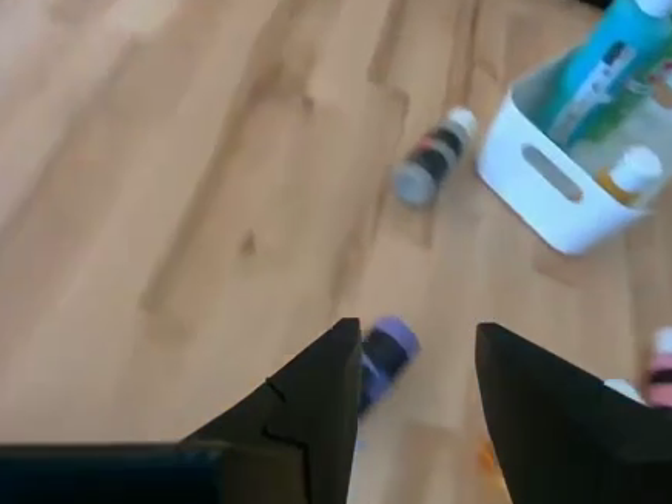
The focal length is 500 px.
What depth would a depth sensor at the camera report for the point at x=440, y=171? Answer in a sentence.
Looking through the camera, the point at x=440, y=171 is about 38.1 centimeters away.
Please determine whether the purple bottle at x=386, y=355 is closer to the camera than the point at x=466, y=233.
yes
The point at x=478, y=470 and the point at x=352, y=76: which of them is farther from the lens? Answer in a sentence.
Of the point at x=478, y=470 and the point at x=352, y=76, the one with the larger depth is the point at x=352, y=76.
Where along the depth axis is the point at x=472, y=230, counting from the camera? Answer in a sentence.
The distance from the camera to the point at x=472, y=230 is 39.7 centimeters.
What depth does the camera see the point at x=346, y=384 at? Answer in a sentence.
The point at x=346, y=384 sits 8.3 centimeters from the camera.
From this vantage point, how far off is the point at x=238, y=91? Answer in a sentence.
The point at x=238, y=91 has a depth from the camera of 41.5 centimeters.
